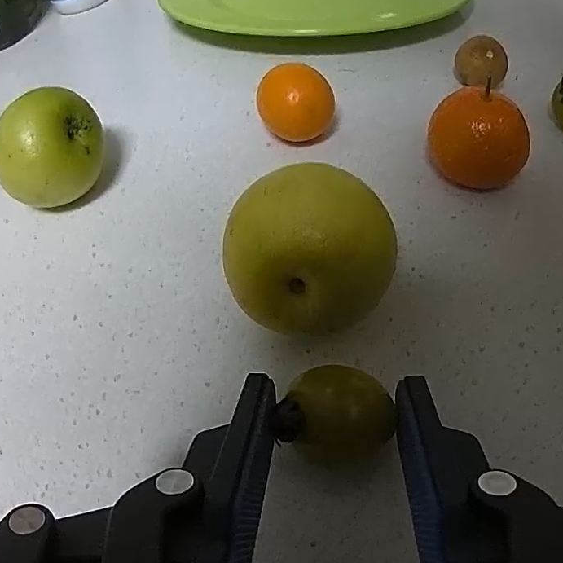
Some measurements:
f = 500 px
[request] What's the actual width across the green apple at x=310, y=244?
[reply] 47 mm
[request] If I'm looking through this camera, how far away is the green apple at x=310, y=244?
[reply] 124 mm
